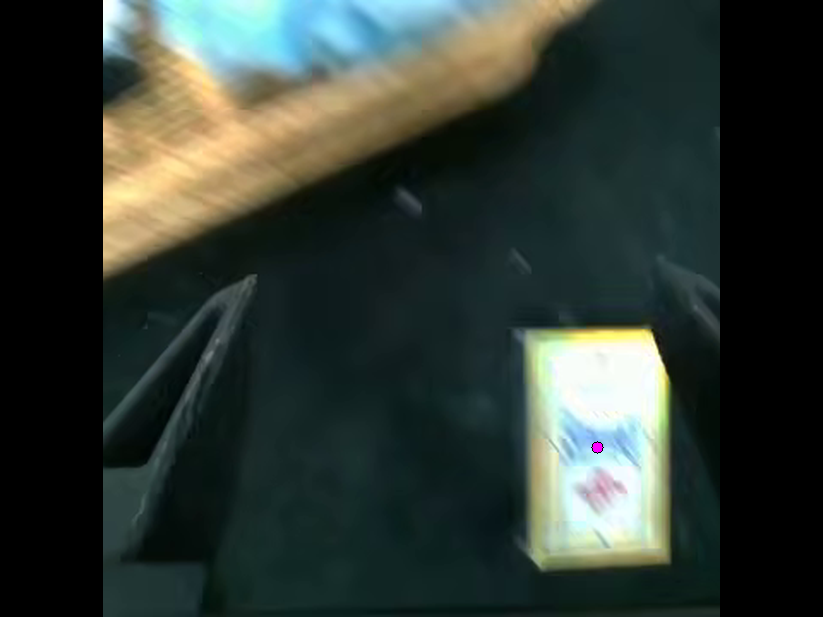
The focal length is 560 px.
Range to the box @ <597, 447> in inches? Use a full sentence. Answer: The distance from the camera to the box @ <597, 447> is 9.4 inches.
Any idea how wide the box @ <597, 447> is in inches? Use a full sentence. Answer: The real width of the box @ <597, 447> is roughly 2.6 inches.
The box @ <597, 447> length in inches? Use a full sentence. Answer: End to end, the box @ <597, 447> spans about 4.1 inches.
